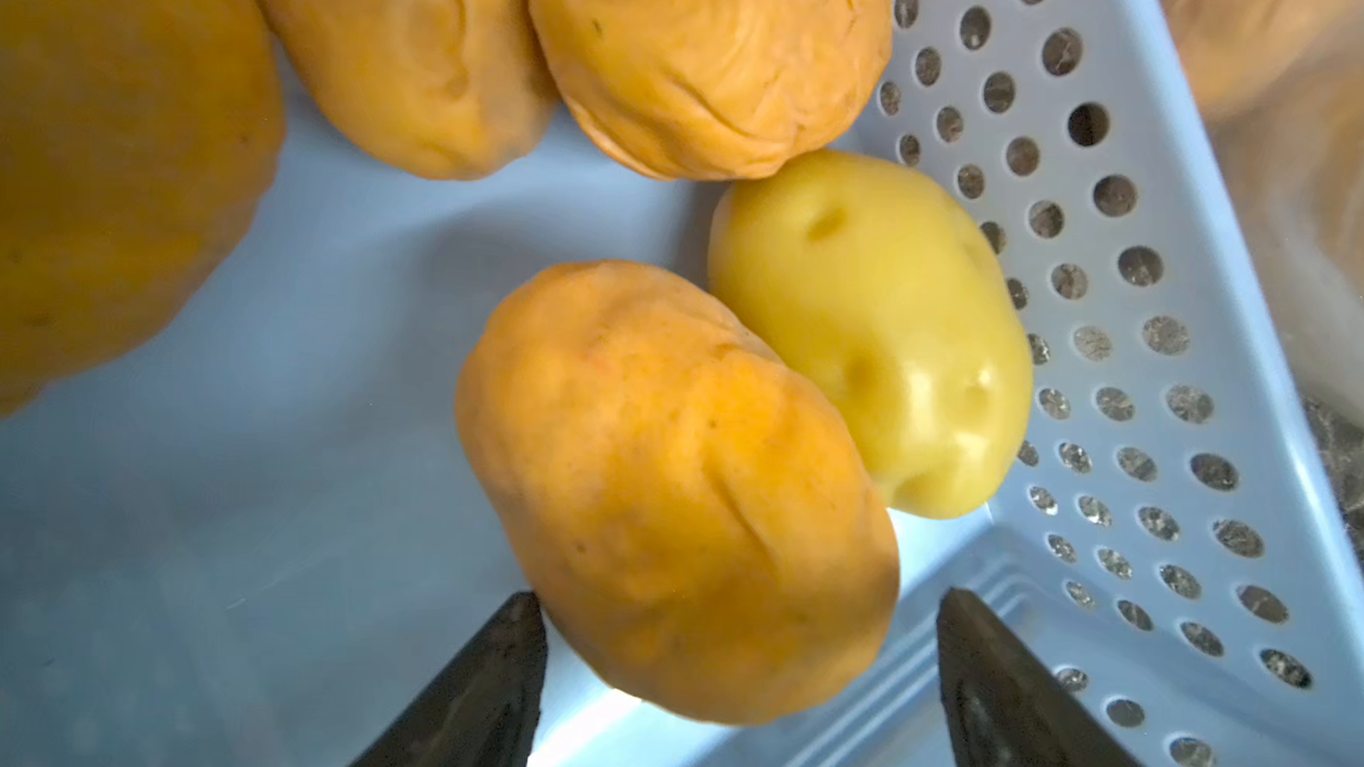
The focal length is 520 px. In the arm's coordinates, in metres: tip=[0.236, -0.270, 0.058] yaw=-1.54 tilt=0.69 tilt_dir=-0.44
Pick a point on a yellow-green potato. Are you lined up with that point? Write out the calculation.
Yellow-green potato: at (853, 261)
Spot straight below the gripper: (741, 619)
Offset right in the picture ≈ 0.023 m
Offset up in the picture ≈ 0.062 m
Picture right, in the arm's axes = (cos(yaw), sin(yaw)) = (cos(-1.54), sin(-1.54)) = (0.031, -1.000)
Picture up, in the arm's axes = (-sin(yaw), cos(yaw)) = (1.000, 0.031)
Move = offset right · picture right + offset up · picture up = 0.023 · (0.031, -1.000) + 0.062 · (1.000, 0.031) = (0.063, -0.021) m
New position = tip + move = (0.236, -0.270) + (0.063, -0.021) = (0.299, -0.291) m
Length of the move = √(0.063² + (-0.021)²) = 0.066 m
Lined up (within 0.02 m)? 0.066 ≥ 0.02, so no
